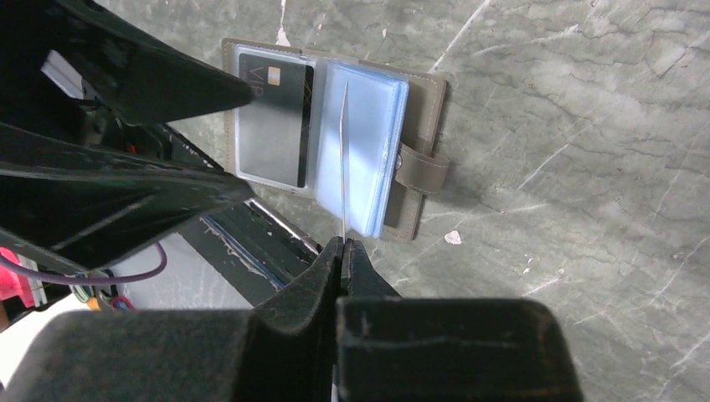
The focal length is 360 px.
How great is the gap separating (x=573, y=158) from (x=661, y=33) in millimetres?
56

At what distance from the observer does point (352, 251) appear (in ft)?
0.400

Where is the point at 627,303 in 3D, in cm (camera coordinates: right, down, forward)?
(12.7, 5.0, 17.1)

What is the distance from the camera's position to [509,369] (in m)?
0.030

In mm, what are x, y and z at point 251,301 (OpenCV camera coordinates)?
(-112, 104, 369)

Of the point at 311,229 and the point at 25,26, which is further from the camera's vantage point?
the point at 311,229

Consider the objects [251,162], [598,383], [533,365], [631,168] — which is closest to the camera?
[533,365]

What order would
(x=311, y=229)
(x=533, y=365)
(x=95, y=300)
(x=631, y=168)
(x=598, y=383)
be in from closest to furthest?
(x=533, y=365), (x=631, y=168), (x=598, y=383), (x=311, y=229), (x=95, y=300)

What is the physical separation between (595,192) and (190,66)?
0.683 ft

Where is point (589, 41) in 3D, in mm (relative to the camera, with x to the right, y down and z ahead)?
(97, -67, 152)

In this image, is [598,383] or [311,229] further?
[311,229]

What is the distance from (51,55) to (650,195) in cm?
27.7

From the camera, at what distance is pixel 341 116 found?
0.217m

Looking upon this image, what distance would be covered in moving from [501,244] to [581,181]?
5.2 cm

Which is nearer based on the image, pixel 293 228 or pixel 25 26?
pixel 25 26

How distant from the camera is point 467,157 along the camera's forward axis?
0.198m

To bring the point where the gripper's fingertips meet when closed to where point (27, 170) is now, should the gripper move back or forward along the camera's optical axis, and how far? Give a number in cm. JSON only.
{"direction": "back", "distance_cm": 3.1}

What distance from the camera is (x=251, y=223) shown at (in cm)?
34.0

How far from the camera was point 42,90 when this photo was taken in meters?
0.170

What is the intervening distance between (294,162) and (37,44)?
0.474 ft

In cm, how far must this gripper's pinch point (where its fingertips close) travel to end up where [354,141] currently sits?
8.3

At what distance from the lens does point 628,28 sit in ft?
0.472

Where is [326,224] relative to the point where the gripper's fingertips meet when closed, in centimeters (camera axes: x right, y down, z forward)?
(-2.2, 0.1, 13.2)

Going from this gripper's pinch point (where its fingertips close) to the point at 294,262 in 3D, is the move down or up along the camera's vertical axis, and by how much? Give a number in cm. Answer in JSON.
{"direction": "down", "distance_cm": 3.6}

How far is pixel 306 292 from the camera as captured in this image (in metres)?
0.087

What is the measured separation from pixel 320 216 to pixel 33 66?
0.598 feet

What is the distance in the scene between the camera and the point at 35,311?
1233 mm
